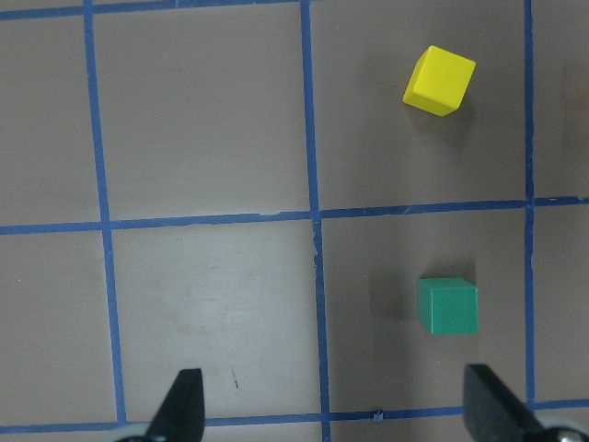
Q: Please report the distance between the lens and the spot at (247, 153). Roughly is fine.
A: 473 mm
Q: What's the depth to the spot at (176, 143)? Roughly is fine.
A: 471 mm
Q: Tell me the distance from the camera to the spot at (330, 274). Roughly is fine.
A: 487 mm
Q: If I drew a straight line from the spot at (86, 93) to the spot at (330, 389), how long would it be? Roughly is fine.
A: 429 mm
